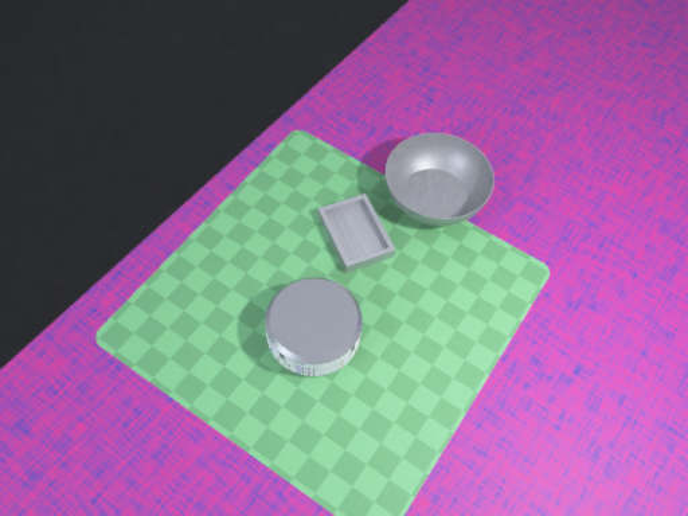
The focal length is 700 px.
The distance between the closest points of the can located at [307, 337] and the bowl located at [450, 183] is 10 cm.
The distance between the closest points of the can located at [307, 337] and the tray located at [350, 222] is 3 cm.
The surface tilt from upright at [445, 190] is 90°.
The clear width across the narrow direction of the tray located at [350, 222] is 4 cm.
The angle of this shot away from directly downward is 32°.
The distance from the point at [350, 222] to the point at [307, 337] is 15 cm.
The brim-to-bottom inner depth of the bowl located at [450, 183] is 3 cm.
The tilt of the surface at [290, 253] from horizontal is 0°.
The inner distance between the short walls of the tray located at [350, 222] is 6 cm.
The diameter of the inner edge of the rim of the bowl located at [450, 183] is 11 cm.
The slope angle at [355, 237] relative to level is 0°.
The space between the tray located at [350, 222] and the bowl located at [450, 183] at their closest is 2 cm.
